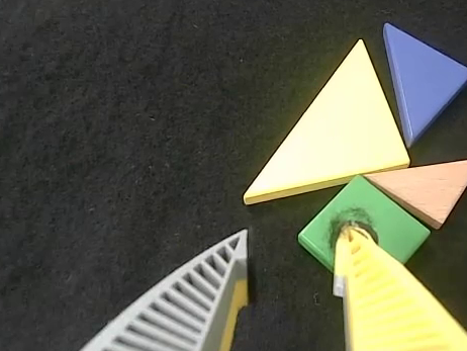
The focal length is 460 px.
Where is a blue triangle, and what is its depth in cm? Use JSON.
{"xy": [429, 78], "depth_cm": 20.0}
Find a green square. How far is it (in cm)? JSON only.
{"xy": [361, 203], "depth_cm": 17.2}
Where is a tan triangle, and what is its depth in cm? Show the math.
Position in the image: (429, 191)
Edge pixels: (424, 165), (433, 226)
Size in pixels = sqrt((433 - 424)^2 + (226 - 165)^2) = 62 px
Actual size: about 2.4 cm
Distance from the camera = focal length * actual size / size in pixels = 460 * 2.4 / 62 = 17.8 cm
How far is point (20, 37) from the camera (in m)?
0.232
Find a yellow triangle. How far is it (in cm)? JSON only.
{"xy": [345, 138], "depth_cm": 18.8}
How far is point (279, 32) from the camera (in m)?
0.227
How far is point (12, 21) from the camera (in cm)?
23.8
